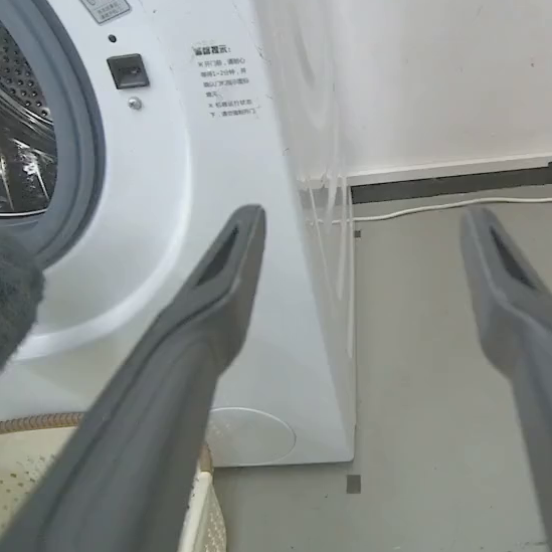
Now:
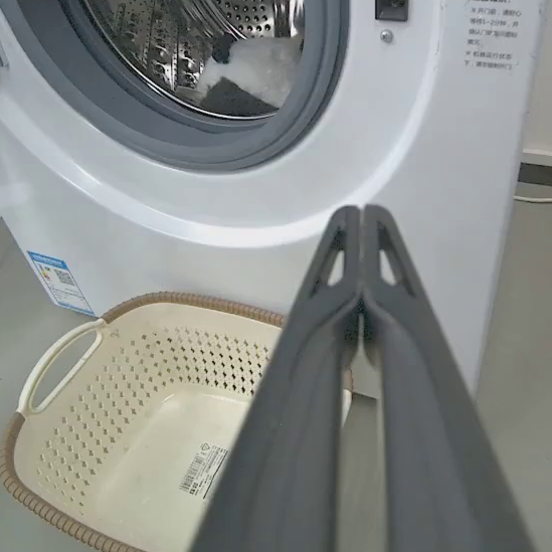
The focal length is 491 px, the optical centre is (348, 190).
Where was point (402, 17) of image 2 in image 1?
[143, 82]
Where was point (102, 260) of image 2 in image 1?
out of view
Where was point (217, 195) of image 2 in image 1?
hidden
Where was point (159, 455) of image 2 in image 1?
out of view
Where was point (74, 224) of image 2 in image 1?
out of view
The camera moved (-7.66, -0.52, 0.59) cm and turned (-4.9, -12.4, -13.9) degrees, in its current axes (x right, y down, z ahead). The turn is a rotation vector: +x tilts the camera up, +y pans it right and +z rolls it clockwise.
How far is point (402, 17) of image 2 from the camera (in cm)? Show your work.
Same point in image 1: (143, 82)
Lens distortion: small
Corrected for the turn = (143, 82) rotated by (4.9, 12.4, 13.9) degrees = (290, 12)
Parallax in x = 290 − 402 = -112 px
Pixels from centre = 290 − 348 = -58 px
Depth = (focal length × move right − pixels from centre × move ahead) ÷ parallax = (491 × (-7.66) − (-58) × 0.59) ÷ (-112) = (-3761.06 − (-34.22)) ÷ (-112) = -3726.84 ÷ (-112) = 33.3 cm
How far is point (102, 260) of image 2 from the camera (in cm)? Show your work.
Same point in image 1: out of view, so can't triangulate
Depth by eye ≈ 60.4 cm
